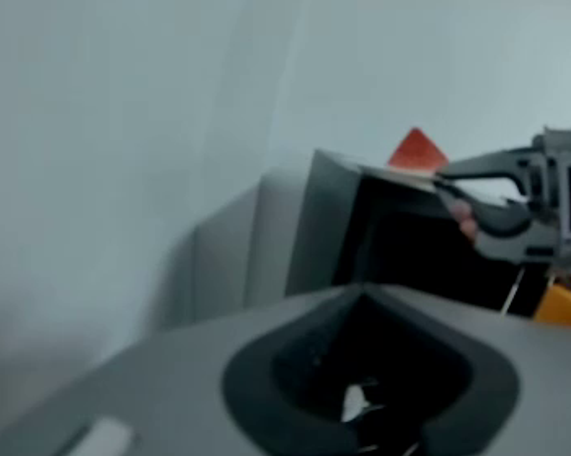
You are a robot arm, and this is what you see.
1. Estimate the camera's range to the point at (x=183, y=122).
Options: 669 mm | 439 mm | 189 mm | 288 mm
439 mm
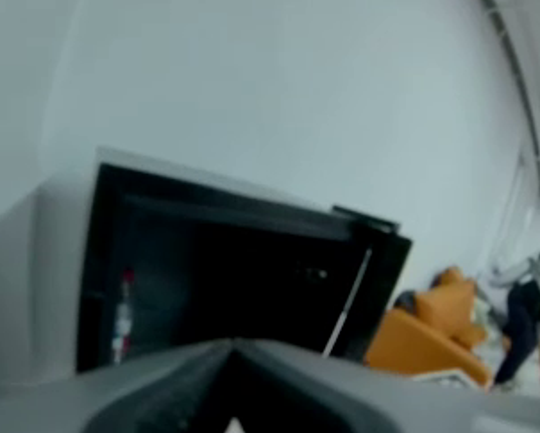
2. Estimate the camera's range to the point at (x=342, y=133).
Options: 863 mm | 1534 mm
863 mm
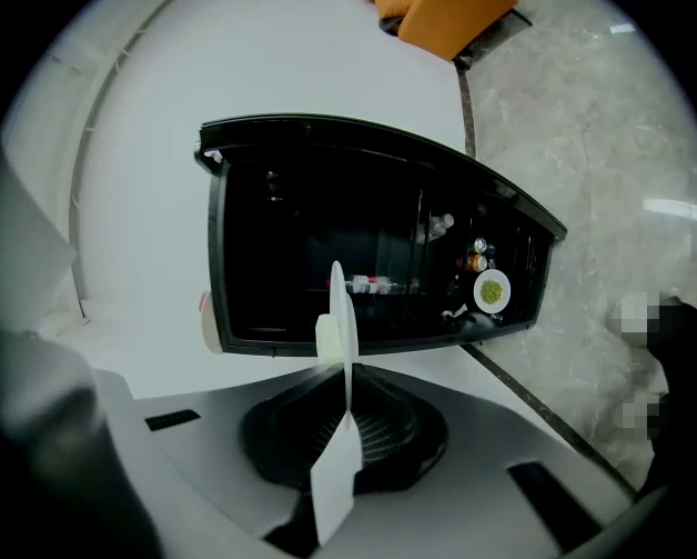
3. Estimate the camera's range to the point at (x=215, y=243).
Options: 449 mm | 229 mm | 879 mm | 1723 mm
229 mm
